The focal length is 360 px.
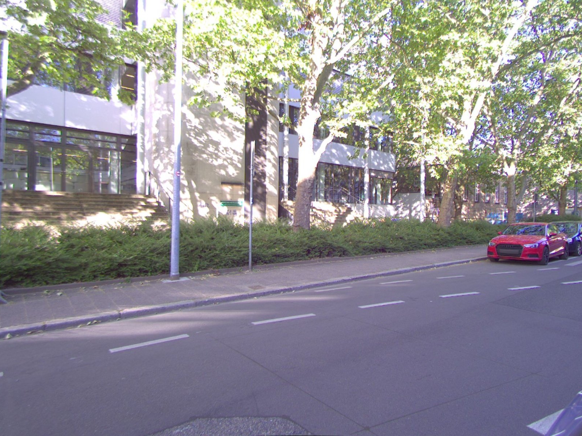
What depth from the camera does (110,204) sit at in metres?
14.6

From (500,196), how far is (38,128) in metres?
59.2

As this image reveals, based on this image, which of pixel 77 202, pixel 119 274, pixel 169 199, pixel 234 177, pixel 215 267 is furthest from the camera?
pixel 234 177

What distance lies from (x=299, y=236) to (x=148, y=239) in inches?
170

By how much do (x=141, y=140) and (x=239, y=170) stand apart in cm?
467

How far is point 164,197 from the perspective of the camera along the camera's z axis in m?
16.7

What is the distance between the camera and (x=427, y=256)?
1302cm

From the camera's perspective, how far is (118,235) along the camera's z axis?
8.58 meters

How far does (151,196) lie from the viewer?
54.2 feet

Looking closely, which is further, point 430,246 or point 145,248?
point 430,246

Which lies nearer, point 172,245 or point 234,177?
point 172,245

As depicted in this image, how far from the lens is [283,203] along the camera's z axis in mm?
21040

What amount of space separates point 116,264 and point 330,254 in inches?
247

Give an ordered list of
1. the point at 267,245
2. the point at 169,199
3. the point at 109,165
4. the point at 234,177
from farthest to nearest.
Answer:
the point at 109,165 → the point at 234,177 → the point at 169,199 → the point at 267,245

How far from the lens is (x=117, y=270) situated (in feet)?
25.1

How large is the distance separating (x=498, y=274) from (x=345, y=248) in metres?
4.47

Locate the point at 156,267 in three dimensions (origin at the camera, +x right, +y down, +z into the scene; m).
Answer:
(-2.99, 1.06, 8.13)

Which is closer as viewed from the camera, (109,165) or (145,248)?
(145,248)

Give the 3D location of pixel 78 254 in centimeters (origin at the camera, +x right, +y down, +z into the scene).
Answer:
(-460, 76, 795)

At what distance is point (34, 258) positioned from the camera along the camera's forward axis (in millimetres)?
6855

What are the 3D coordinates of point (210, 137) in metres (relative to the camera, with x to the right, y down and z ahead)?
(-3.84, -3.70, 17.40)

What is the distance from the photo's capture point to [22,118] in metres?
16.9

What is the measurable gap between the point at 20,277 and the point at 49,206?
7558 millimetres
